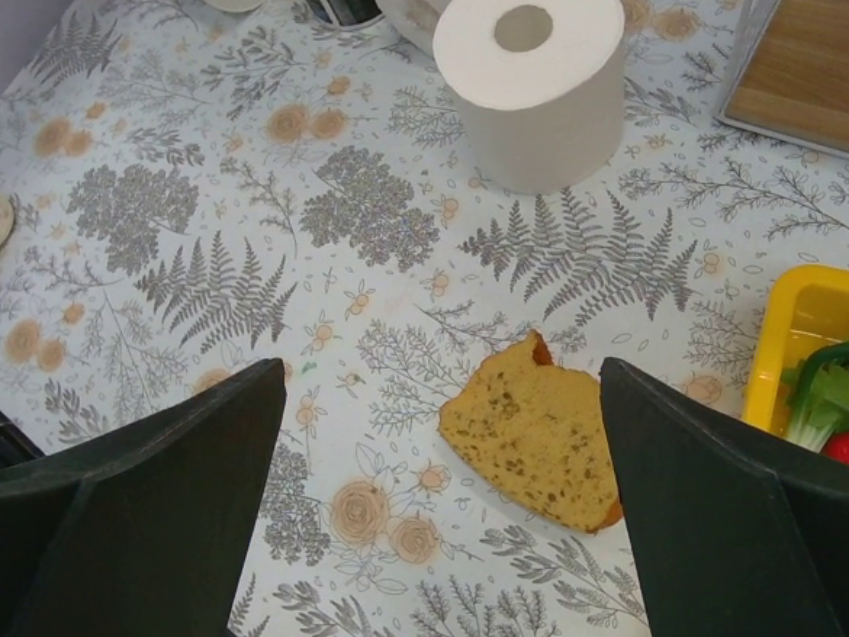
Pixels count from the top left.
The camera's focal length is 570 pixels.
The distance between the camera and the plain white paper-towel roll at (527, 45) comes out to 346 mm.
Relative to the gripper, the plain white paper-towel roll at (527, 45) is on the right.
